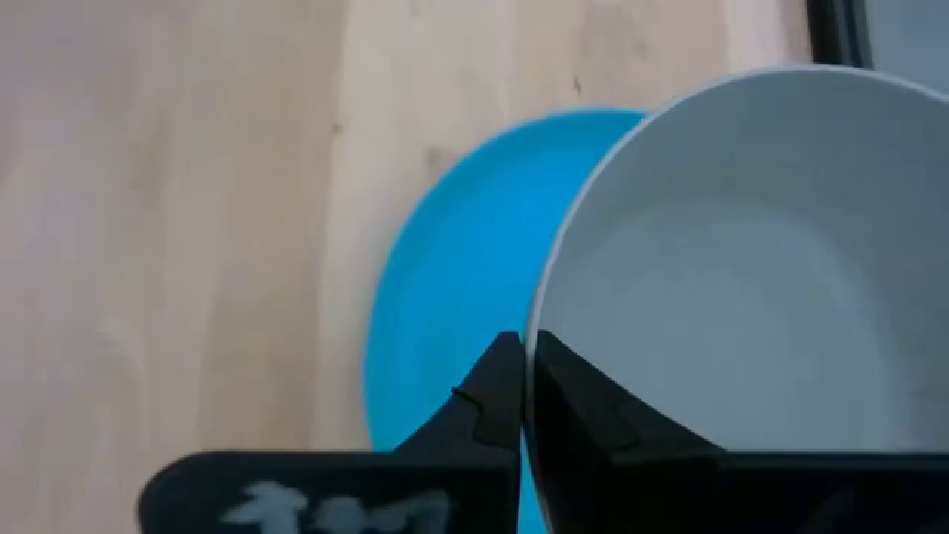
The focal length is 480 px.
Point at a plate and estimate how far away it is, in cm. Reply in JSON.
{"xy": [472, 245], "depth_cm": 22.9}
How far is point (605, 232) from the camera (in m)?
0.12
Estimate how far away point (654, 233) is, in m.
0.13
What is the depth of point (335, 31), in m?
0.25
